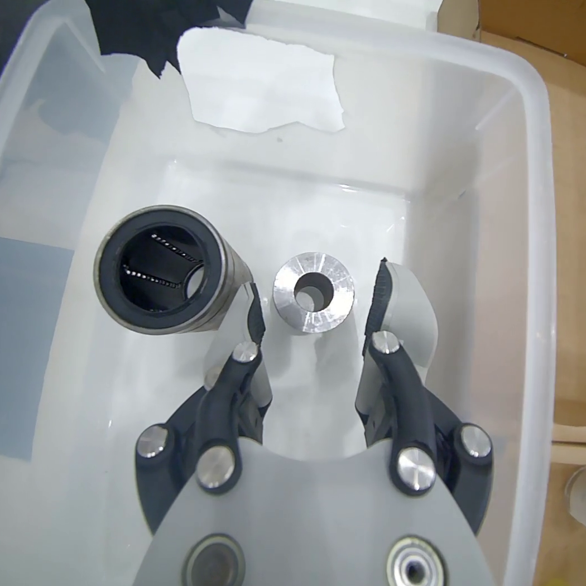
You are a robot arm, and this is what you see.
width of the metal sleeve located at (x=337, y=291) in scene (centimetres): 3.8
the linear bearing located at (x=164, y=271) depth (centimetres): 13.7
